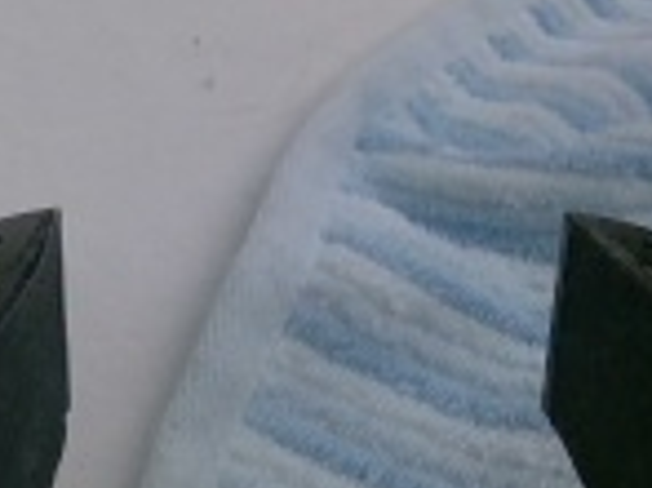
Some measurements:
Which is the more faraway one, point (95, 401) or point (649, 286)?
point (95, 401)
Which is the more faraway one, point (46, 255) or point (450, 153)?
point (450, 153)
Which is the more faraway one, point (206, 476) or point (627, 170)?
point (627, 170)
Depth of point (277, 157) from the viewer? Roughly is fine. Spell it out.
nineteen centimetres
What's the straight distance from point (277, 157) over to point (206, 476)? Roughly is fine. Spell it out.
seven centimetres
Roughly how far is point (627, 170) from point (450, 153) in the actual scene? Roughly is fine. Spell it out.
four centimetres
